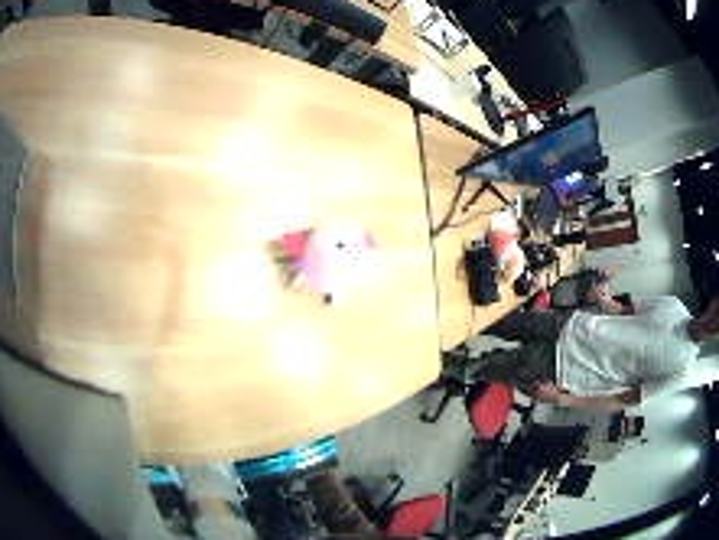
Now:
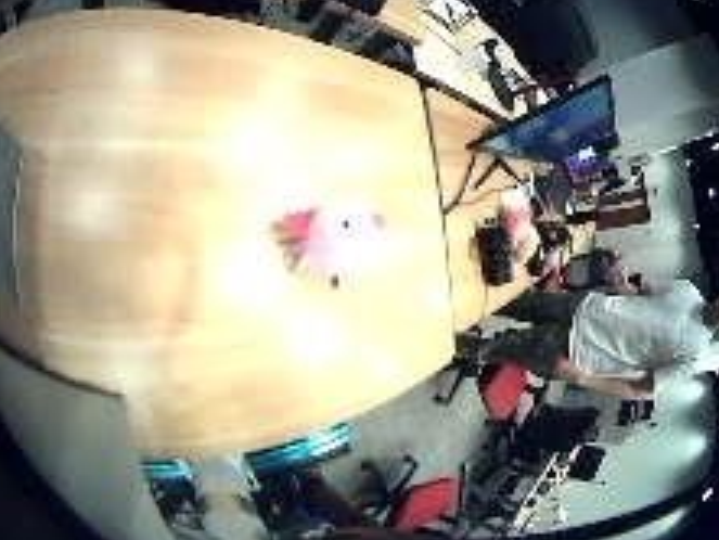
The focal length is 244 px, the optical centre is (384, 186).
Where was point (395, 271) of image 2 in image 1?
[385, 290]
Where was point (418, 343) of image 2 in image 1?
[405, 360]
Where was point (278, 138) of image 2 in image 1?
[278, 159]
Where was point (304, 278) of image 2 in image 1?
[298, 294]
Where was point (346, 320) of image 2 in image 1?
[337, 336]
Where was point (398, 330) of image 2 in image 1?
[387, 347]
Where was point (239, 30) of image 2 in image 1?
[240, 51]
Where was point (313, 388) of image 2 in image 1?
[304, 401]
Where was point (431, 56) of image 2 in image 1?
[425, 83]
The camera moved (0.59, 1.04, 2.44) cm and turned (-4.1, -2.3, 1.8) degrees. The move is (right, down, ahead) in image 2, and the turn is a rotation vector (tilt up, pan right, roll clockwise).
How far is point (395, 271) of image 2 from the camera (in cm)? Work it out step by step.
In image 1: (385, 290)
Lens distortion: small
Corrected for the turn = (385, 290) rotated by (4.1, 2.3, -1.8) degrees = (398, 270)
Shift in x = 398 - 395 = 3 px, too small to triangulate
Depth: about 47.4 cm
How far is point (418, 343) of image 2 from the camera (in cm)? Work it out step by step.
In image 1: (405, 360)
Lens distortion: too large to triangulate
Depth: about 46.8 cm
